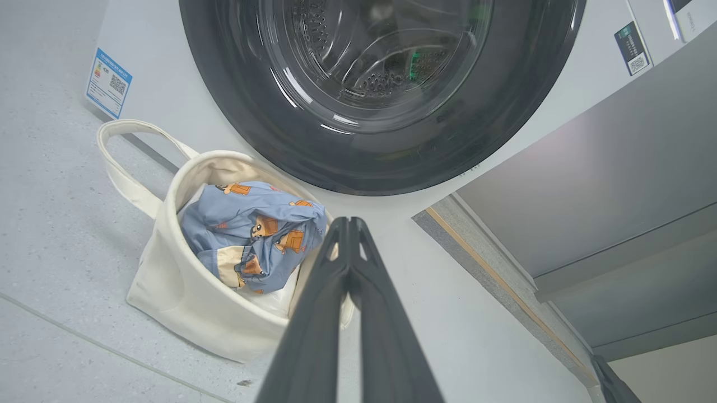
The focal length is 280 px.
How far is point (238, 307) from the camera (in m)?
0.31
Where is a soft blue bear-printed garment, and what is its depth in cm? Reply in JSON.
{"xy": [245, 214], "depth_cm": 37.3}
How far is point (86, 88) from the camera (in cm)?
48.5
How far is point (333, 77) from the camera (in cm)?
43.0
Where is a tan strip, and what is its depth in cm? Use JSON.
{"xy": [536, 319], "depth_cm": 150.1}
